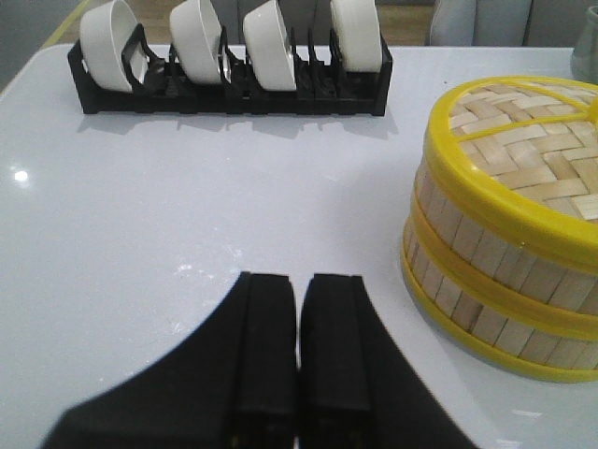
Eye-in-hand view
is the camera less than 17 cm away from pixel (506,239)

No.

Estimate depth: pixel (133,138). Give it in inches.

22.5 in.

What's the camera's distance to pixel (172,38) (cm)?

58.7 cm.

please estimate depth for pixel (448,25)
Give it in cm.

87.3 cm.

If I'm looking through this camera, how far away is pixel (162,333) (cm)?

36.8 cm.

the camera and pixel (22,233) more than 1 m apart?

No.

